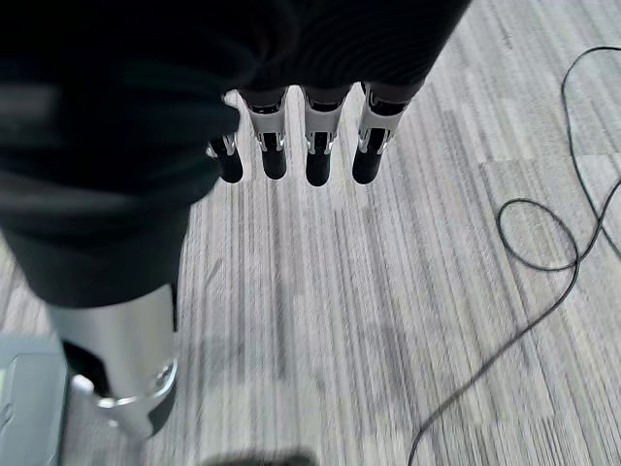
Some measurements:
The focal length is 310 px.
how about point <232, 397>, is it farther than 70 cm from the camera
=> nope
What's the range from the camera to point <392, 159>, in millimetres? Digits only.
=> 608
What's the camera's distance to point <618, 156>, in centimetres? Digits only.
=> 60
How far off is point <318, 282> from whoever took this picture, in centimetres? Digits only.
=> 53
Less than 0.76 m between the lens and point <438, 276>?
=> yep
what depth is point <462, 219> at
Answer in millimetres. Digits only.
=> 564
